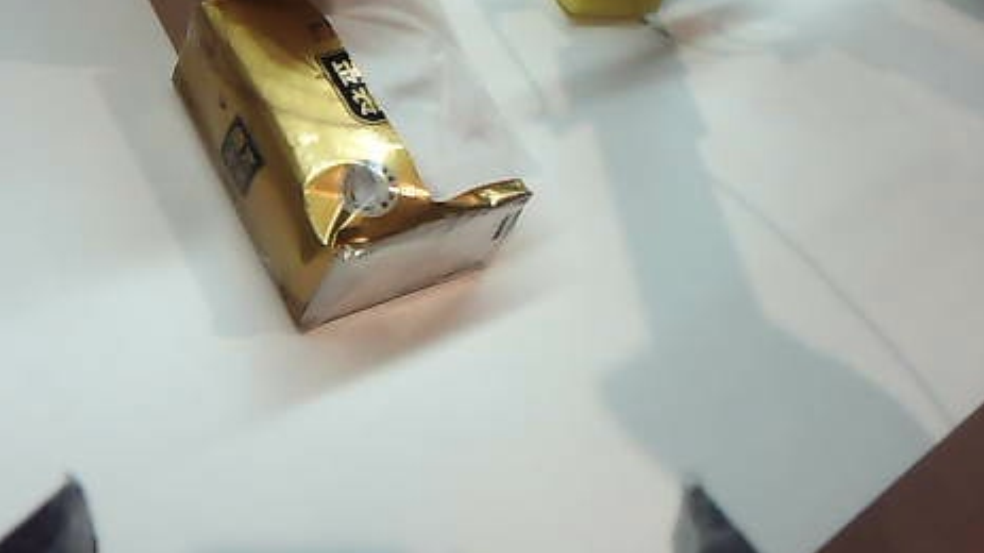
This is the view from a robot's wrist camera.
### How far would the fingers have to move in a straight line to touch the tissue pack at (351, 232)? (in cm) Tell me briefly.
The tissue pack at (351, 232) lies roughly 26.7cm from the fingertips.

